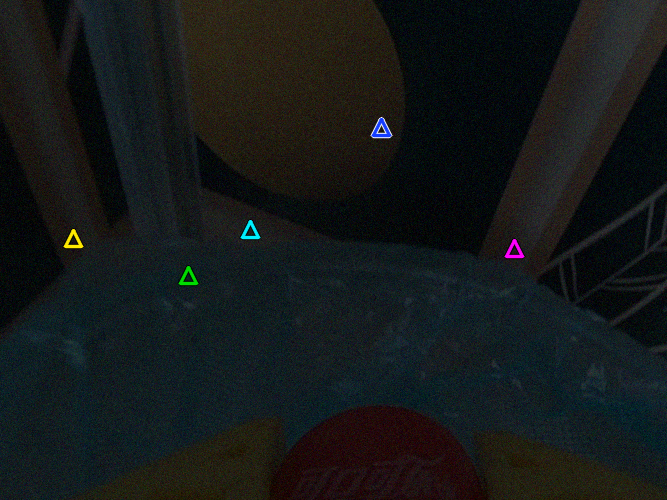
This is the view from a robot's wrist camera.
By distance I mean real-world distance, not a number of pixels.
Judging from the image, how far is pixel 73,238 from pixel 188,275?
24.9 cm
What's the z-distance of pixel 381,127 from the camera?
34.9 cm
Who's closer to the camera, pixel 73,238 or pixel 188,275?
Pixel 188,275
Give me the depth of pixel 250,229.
47.0 cm
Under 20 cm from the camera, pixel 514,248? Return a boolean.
False
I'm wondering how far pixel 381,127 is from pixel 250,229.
16.4 cm
